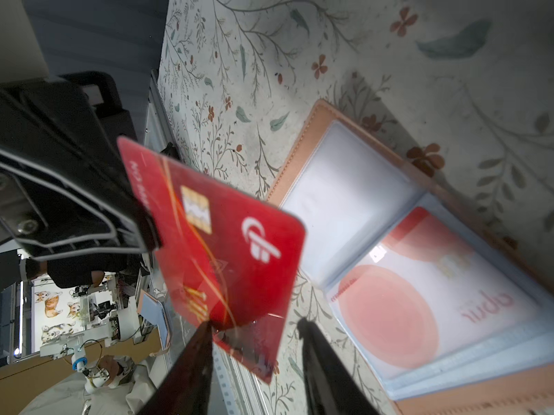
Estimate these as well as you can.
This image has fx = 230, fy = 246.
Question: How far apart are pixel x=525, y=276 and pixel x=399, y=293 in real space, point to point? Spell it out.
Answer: five centimetres

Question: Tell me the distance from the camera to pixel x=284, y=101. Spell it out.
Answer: nineteen centimetres

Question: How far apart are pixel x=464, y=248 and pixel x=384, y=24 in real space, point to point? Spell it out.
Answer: eleven centimetres

